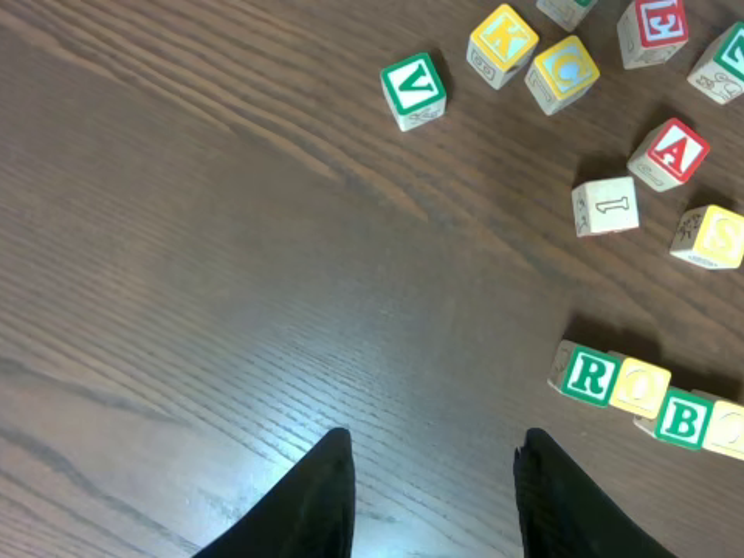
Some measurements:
Operator: I'm aiming for the yellow cube at pixel (x=735, y=420): left or right from here?
Robot: right
Operator: how far till the fingertips are even with the block at pixel (x=563, y=72)
I need it in centimeters. Roughly is fine.
Robot: 25 centimetres
Operator: What's the approach distance from the fingertips to the yellow cube at pixel (x=735, y=420)? I need it in centimeters. Roughly is fine.
Robot: 16 centimetres
Operator: Tell me which way, left or right, the TCP should go for the block at pixel (x=563, y=72).
Robot: right
